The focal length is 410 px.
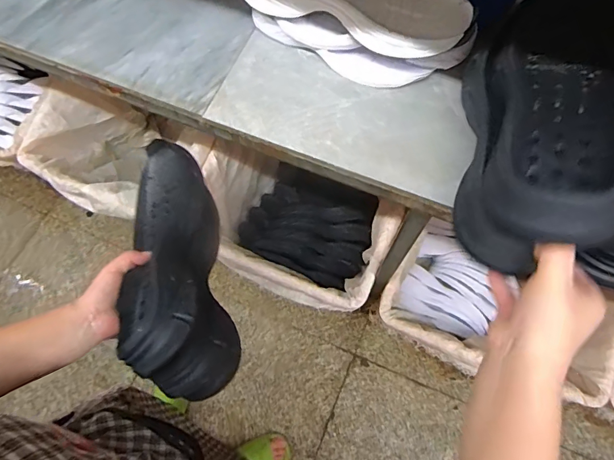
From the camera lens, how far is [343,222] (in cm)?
111.5

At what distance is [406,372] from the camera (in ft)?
4.28

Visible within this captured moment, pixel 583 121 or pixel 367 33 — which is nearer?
pixel 583 121

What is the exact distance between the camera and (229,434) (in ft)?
4.24

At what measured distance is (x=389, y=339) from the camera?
1.33m

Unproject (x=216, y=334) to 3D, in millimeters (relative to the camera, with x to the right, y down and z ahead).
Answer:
(-103, 118, 468)

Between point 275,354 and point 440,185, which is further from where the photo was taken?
point 275,354

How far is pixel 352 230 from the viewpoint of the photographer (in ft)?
3.63

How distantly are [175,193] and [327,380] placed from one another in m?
0.95

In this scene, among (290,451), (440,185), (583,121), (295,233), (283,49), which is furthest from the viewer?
(290,451)

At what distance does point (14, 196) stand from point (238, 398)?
3.871 ft

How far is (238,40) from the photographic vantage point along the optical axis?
60.2 centimetres

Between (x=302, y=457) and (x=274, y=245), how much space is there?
65.4cm

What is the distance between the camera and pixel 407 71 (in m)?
0.56

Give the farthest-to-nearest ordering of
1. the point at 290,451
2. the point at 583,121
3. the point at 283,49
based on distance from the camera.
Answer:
the point at 290,451, the point at 283,49, the point at 583,121

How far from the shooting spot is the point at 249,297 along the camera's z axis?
4.649ft

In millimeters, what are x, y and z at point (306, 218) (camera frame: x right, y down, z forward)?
(-2, -30, 1126)

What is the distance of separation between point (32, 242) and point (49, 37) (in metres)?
1.16

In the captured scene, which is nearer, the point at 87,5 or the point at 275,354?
the point at 87,5

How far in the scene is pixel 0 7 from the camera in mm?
646

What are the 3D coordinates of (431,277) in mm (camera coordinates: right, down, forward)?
(354, 135, 1175)

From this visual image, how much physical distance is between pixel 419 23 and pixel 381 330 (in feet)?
3.30

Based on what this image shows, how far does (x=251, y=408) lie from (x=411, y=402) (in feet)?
1.63
